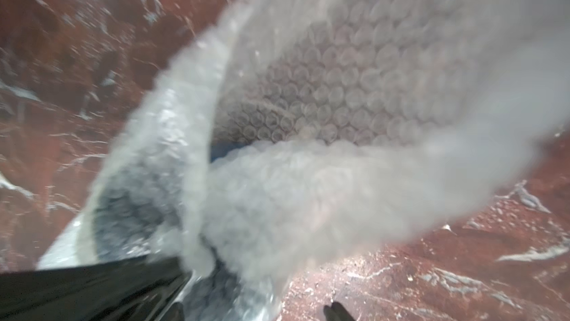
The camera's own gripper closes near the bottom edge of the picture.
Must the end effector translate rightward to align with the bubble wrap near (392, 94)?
yep
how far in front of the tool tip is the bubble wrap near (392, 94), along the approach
about 8.5 cm
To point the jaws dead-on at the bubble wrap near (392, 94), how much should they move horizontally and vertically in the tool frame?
8.2 cm right, 7.1 cm up
